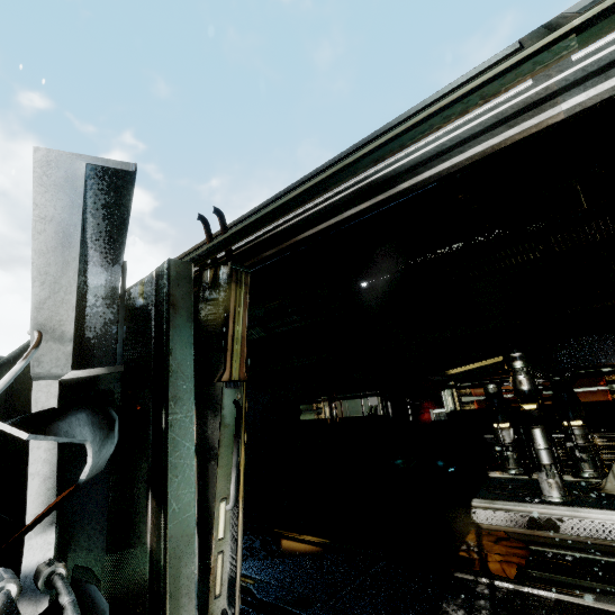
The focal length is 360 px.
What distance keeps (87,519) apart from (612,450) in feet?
28.3

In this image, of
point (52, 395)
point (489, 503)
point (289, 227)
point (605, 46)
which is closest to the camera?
point (52, 395)

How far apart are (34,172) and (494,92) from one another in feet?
4.73

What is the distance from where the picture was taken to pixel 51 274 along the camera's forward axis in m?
1.19

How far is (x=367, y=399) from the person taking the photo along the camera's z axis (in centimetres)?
1043

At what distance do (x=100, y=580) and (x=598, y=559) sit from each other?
20.5 feet

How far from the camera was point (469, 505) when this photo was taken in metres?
6.71

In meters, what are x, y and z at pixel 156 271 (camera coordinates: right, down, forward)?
(-0.88, -0.21, 2.03)

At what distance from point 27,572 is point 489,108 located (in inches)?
134

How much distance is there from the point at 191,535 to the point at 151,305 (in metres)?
1.18

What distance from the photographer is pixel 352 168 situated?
4.46 feet

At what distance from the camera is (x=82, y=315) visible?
169cm

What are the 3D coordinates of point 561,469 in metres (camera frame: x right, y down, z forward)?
(4.17, 2.64, 6.29)

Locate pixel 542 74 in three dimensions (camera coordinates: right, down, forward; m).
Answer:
(1.40, -1.40, 2.17)

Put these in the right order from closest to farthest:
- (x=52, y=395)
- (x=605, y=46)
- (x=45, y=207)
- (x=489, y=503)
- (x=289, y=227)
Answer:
1. (x=45, y=207)
2. (x=52, y=395)
3. (x=605, y=46)
4. (x=289, y=227)
5. (x=489, y=503)

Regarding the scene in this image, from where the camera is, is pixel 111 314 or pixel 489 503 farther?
pixel 489 503

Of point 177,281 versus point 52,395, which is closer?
point 52,395

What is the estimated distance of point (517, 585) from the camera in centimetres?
457

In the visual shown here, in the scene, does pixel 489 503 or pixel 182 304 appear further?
pixel 489 503

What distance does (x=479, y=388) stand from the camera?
8647 mm

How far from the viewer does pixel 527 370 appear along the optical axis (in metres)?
6.76

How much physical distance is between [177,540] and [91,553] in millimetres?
608

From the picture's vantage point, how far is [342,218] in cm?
360
